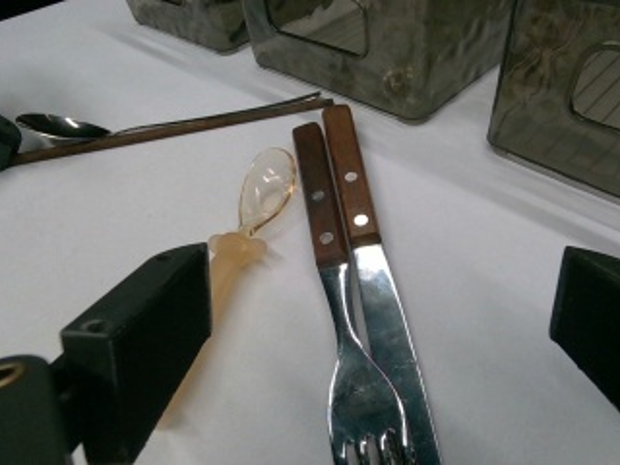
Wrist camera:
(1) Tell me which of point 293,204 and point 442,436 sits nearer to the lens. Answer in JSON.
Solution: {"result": "point 442,436"}
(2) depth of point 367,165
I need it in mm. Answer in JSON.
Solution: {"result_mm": 215}
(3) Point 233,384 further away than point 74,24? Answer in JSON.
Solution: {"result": false}
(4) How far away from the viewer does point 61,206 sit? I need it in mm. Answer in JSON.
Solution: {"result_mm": 233}
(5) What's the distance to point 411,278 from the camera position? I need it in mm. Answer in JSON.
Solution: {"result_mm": 163}
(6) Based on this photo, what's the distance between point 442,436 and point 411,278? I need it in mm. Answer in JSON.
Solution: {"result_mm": 59}
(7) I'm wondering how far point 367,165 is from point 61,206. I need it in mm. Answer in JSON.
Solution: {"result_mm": 164}
